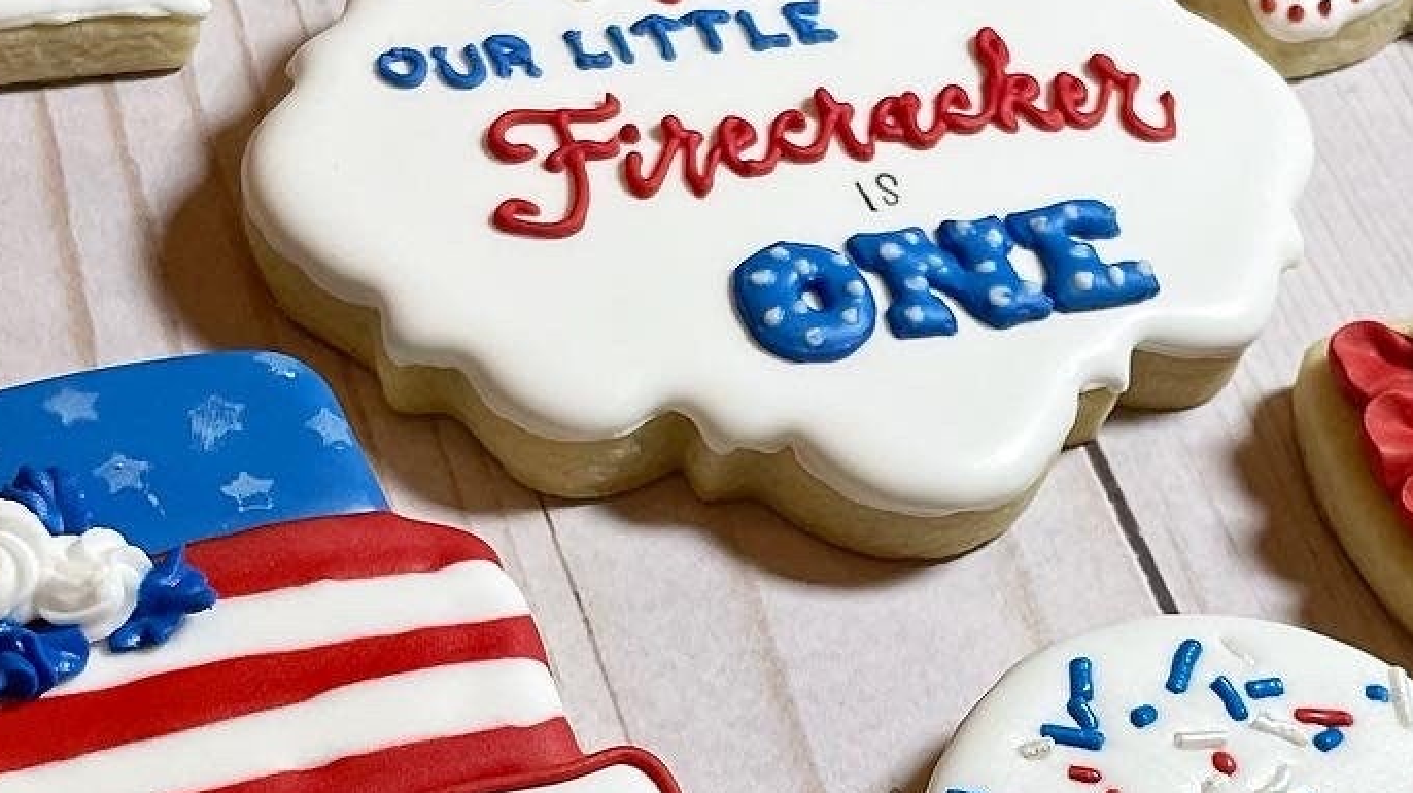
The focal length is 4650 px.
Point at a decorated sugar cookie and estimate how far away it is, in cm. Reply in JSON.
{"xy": [781, 192], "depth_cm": 48.2}
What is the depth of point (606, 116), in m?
0.481
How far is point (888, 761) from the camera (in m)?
0.461
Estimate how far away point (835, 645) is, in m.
0.468
